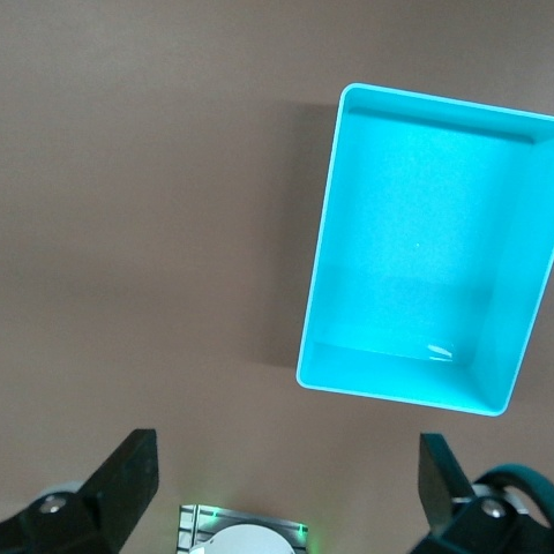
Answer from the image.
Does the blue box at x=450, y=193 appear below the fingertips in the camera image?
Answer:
no
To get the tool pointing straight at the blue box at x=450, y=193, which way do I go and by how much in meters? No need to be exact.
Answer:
right by 0.17, up by 0.12
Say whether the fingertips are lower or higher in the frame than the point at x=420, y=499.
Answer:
higher
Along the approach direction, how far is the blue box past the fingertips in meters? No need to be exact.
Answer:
0.39
